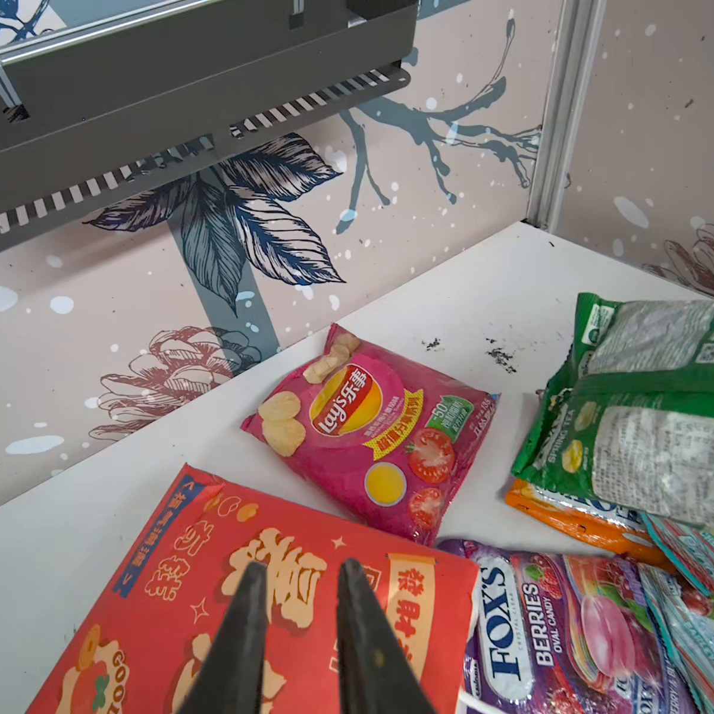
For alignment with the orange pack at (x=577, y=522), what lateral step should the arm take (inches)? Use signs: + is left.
-10.4
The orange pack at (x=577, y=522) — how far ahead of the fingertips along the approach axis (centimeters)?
20.3
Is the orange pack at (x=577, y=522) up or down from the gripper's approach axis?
down
